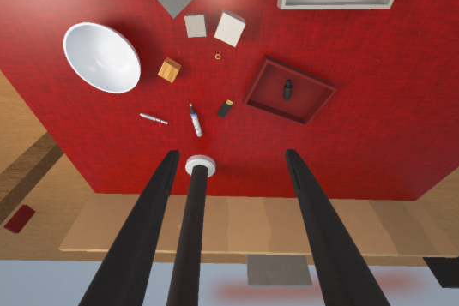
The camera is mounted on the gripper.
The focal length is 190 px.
The forward offset of the block at <230, 27> from the gripper's fingertips along the gripper's pointing direction is 264 mm.
I need to move sideways to line up with the block at <230, 27>, and the move is 2 mm to the left.
Compared with the jaws, the cube at <196, 24> is off to the left.
The approach depth from the fingertips to the plug at <225, 109> is about 292 mm.
In the photo, the tray at <274, 90> is found to the right of the gripper.
To bring the tool in line with the plug at <287, 90>, nudge it right.
The TCP must translate sideways to align with the block at <169, 69>, by 120 mm to the left.
Relative to my fingers, the plug at <225, 109> is on my left.
